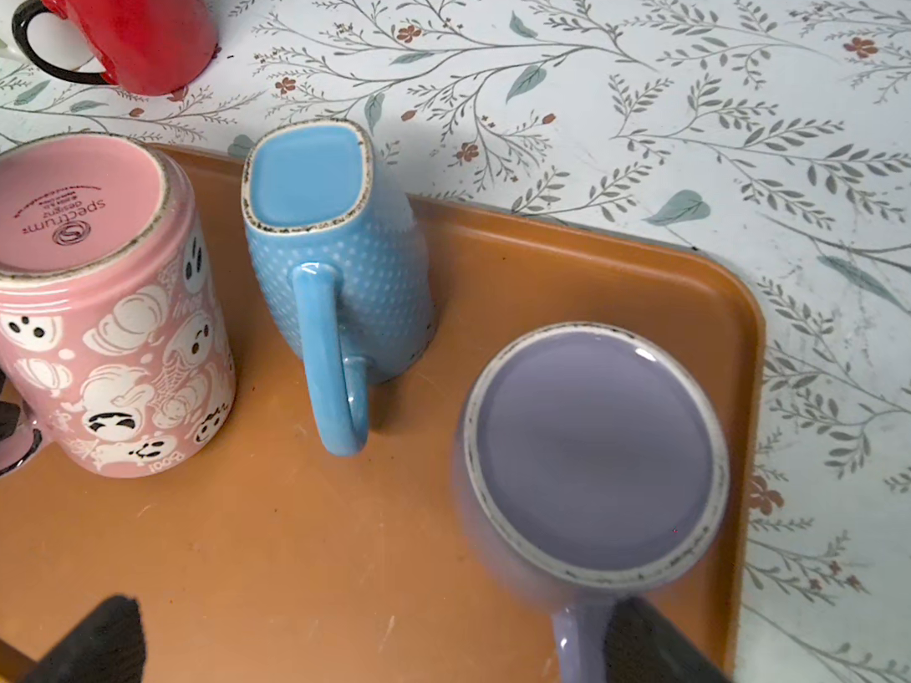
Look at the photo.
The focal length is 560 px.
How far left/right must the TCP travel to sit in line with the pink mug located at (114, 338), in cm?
9.0 cm left
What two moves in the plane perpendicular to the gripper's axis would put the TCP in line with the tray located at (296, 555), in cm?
3.3 cm left / 11.9 cm down
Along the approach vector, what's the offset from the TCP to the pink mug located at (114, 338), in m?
Approximately 0.113 m
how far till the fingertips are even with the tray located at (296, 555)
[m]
Approximately 0.116 m
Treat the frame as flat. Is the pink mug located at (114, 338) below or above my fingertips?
Above
